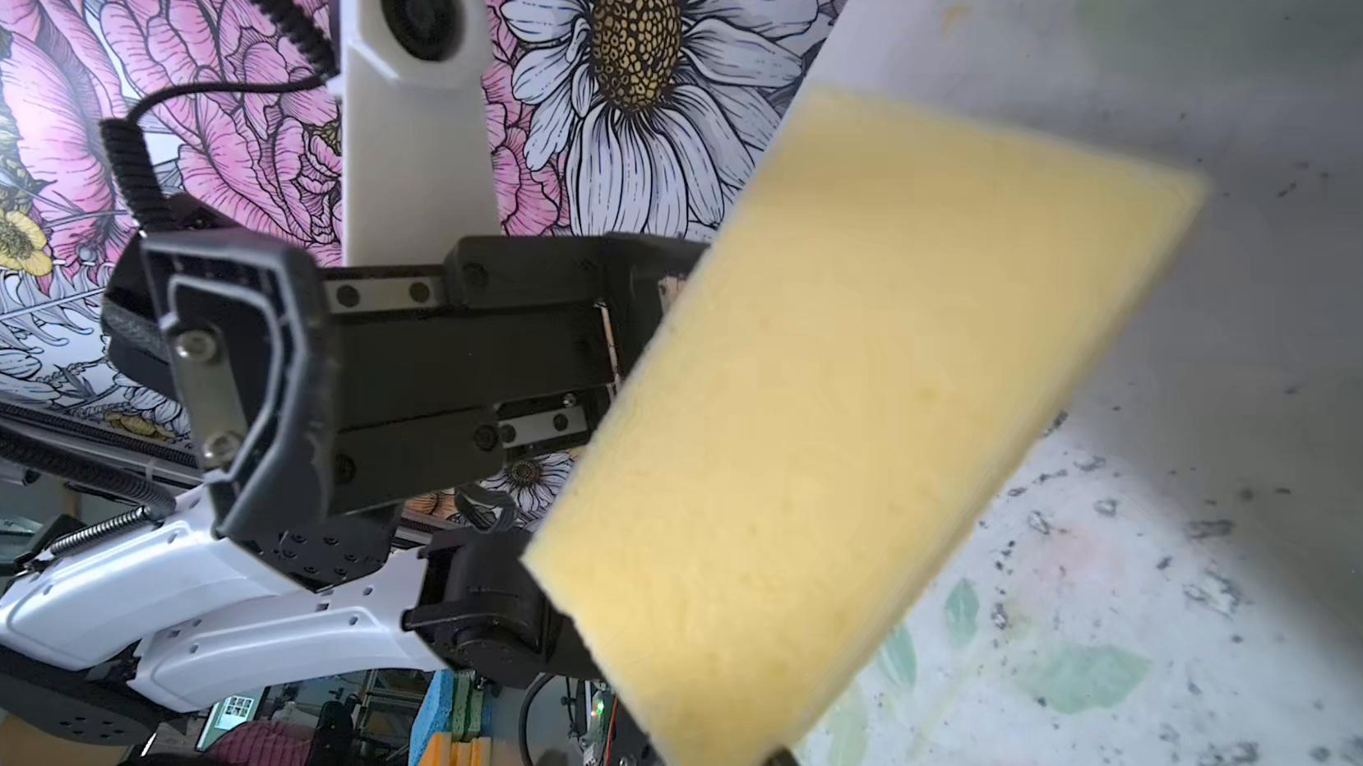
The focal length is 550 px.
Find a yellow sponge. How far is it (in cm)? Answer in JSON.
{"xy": [932, 261], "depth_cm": 8.9}
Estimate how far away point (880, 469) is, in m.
0.09
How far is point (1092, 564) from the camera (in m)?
0.17
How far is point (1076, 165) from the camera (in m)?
0.08
